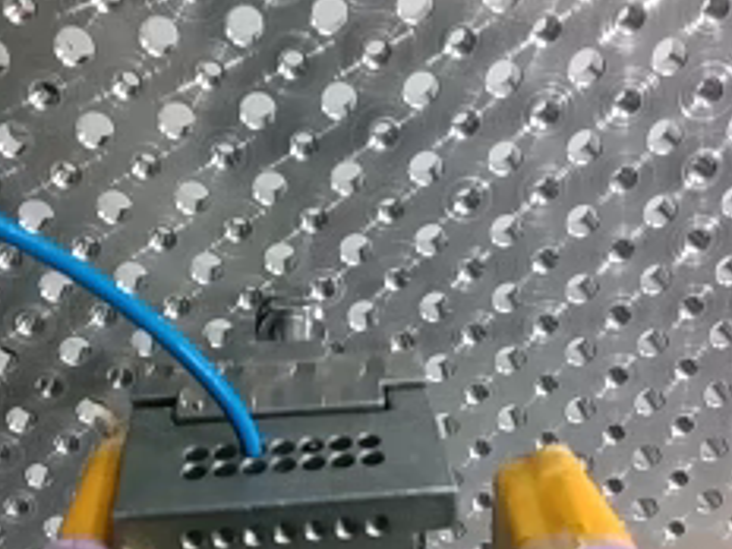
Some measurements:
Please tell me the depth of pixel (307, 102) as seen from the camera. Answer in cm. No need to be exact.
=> Pixel (307, 102) appears at a camera distance of 23 centimeters.
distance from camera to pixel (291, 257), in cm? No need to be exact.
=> Pixel (291, 257) has a depth from the camera of 25 centimeters.
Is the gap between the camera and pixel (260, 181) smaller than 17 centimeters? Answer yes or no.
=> No.
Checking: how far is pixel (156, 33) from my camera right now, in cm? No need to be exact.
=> From the lens, pixel (156, 33) is about 22 centimeters away.
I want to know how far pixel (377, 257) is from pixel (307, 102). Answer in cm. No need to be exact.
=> As the crow flies, pixel (377, 257) to pixel (307, 102) is 4 centimeters.
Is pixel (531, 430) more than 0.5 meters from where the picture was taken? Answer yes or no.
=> No.
